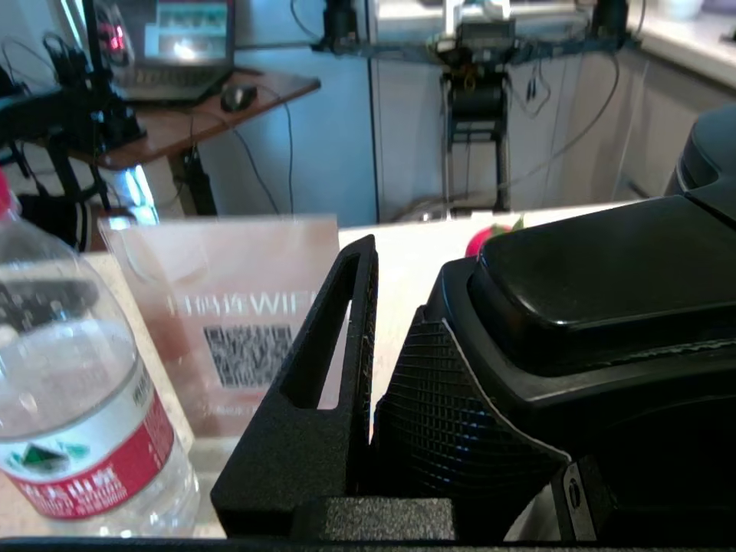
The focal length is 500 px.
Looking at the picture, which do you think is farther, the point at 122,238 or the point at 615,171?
the point at 615,171

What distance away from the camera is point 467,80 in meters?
1.218

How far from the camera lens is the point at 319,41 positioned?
4.416 ft

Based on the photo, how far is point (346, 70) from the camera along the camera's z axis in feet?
4.804

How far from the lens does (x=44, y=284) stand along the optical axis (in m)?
0.179

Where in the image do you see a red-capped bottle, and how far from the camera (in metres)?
(44, 367), 0.182 metres

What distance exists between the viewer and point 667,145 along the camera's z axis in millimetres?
1182

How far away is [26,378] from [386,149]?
5.103 ft

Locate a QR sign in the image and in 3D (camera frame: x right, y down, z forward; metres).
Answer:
[234,307], at (-0.066, 0.016, 0.254)

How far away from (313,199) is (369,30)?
22.07 inches

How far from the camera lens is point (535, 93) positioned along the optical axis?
4.760ft

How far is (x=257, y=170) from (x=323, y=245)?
1.456 meters

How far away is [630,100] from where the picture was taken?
1308 mm

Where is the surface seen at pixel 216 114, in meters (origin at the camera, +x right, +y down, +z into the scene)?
(-0.306, -0.328, 1.044)

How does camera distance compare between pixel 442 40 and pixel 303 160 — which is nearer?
pixel 442 40

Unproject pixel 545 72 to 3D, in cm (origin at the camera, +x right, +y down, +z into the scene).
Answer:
(51.4, -58.9, 141.4)

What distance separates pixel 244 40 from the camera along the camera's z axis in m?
1.393

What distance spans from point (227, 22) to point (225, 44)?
0.052m

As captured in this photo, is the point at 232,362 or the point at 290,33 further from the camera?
the point at 290,33
